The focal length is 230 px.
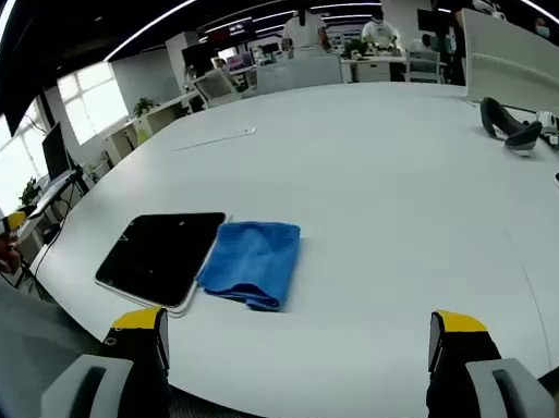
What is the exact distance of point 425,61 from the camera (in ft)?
6.49

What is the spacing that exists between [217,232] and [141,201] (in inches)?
12.04

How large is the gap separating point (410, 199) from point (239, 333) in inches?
10.22

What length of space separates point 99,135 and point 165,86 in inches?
78.96

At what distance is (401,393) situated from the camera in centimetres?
11.1

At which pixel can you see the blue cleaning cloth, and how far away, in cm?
(252,262), 22.8 cm

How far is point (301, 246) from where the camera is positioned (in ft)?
0.84

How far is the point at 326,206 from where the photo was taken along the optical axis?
11.74 inches

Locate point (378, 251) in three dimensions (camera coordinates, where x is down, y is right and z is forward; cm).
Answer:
(4.5, 10.4, 22.2)

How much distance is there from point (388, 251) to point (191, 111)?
14.000ft

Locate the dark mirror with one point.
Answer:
(161, 257)

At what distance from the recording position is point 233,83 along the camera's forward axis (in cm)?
204.3

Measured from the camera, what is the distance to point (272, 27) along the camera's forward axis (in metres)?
3.65

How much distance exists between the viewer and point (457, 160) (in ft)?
1.02

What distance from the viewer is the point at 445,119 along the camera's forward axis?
458 mm

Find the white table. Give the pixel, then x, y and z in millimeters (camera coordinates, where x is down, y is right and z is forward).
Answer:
(395, 197), at (-16, 154, 279)

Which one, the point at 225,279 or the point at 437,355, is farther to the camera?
the point at 225,279

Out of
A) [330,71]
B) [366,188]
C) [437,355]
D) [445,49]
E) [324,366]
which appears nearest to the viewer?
[437,355]

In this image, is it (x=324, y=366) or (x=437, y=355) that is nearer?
(x=437, y=355)

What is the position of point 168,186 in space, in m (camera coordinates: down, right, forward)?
(-0.051, -0.253, 0.476)
